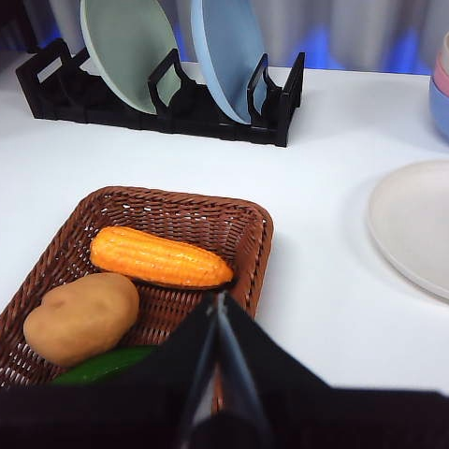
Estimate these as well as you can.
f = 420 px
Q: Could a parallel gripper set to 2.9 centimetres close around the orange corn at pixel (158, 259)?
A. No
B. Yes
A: A. No
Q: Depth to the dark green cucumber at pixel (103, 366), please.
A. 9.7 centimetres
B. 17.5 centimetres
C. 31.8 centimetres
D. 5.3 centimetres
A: C. 31.8 centimetres
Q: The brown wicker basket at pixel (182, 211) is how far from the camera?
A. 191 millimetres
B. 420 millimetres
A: B. 420 millimetres
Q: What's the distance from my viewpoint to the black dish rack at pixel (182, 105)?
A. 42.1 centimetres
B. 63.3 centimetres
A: B. 63.3 centimetres
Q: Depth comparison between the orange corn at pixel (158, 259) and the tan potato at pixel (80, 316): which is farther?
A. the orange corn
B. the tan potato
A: A. the orange corn
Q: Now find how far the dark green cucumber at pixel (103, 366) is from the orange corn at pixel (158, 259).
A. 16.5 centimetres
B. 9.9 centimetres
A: B. 9.9 centimetres
